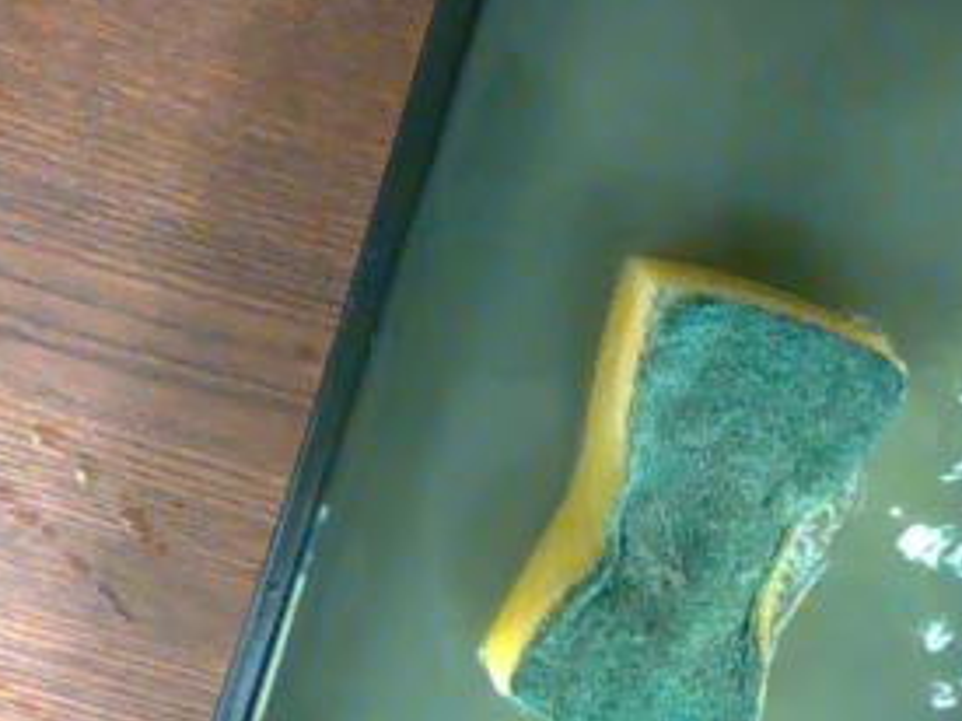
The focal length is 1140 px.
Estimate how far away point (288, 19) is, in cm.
23.6
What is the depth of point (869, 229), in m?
0.241
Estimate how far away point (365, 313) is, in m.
0.228
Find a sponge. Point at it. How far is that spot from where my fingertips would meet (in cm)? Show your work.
Where the fingertips would meet: pixel (481, 639), depth ≈ 9.5 cm
Sponge: pixel (750, 379), depth ≈ 21.7 cm
Ahead = object depth - fingertip depth = 21.7 - 9.5 = 12.2 cm
Right of the fingertips ≈ 5.0 cm
Down from the fingertips ≈ -0.6 cm
Distance = √(ahead² + right² + down²) = √(12.2² + 5.0² + (-0.6)²) = 13.2 cm
